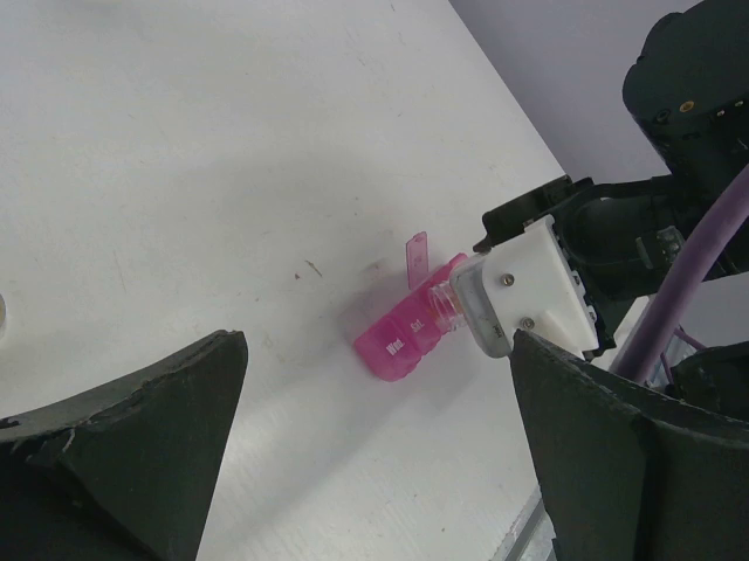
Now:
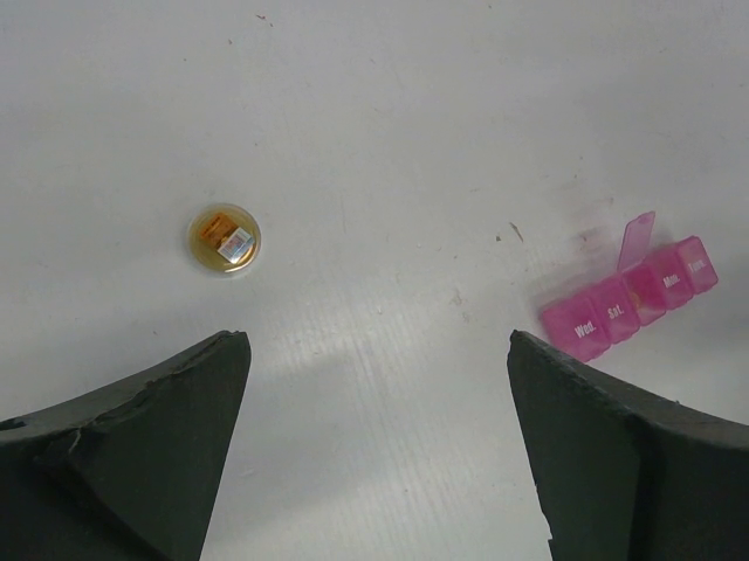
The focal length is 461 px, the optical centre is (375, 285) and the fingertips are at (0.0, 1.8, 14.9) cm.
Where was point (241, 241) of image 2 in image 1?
out of view
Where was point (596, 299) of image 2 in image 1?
[398, 318]
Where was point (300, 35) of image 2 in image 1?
[38, 89]
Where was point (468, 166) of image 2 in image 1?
[253, 212]
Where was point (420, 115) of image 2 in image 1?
[193, 166]
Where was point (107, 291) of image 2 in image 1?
out of view
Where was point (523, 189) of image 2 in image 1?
[312, 229]
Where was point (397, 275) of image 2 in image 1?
[195, 327]
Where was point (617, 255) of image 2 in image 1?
[406, 275]
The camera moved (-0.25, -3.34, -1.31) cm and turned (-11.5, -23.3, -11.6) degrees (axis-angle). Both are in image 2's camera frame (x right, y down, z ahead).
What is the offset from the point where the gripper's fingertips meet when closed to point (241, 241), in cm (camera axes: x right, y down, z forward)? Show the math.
Match in image 1: out of view, so can't triangulate
Depth by eye ≈ 24.9 cm
Right of the camera = (x - centre x) × depth / focal length = (241 - 375) × 24.9 / 461 = -7.2 cm
Down from the camera = (y - centre y) × depth / focal length = (241 - 285) × 24.9 / 461 = -2.4 cm
Offset = (right, down, depth) - fingertips = (-7.2, -2.4, 24.9) - (0.0, 1.8, 14.9) = (-7.2, -4.2, 10.0) cm
Would closing now pinch that exact spot? no
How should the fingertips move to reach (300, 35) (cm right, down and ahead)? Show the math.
Match in image 1: (38, 89)
Lens distortion: small
Corrected for the turn = (38, 89) rotated by (11.5, 23.3, 11.6) degrees = (297, -30)
Parallax in y = -30 - 35 = -65 px
Pixels from centre = -30 - 285 = -315 px
Depth = (focal length × move down - pixels from centre × move ahead) / parallax = (461 × (-3.34) - (-315) × (-1.31)) / (-65) = (-1539.74 - 412.65) / (-65) = -1952.39 / (-65) = 30.0 cm
Right of the camera ≈ -4.9 cm
Down from the camera ≈ -16.5 cm
Offset = (right, down, depth) - fingertips = (-4.9, -16.5, 30.0) - (0.0, 1.8, 14.9) = (-4.9, -18.3, 15.1) cm
Would closing now pinch that exact spot? no
